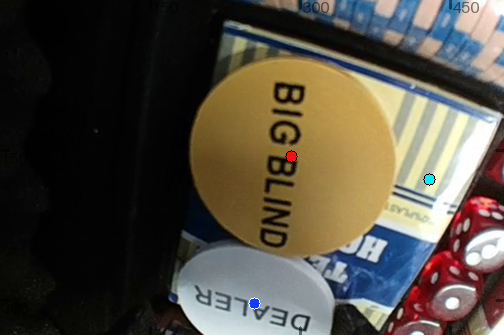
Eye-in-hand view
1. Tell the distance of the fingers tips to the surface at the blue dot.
0.7 centimetres
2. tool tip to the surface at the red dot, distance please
5.2 centimetres
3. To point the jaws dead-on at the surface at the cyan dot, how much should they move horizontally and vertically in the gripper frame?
right by 4.1 centimetres, up by 4.8 centimetres
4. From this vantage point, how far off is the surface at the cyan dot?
7.3 centimetres
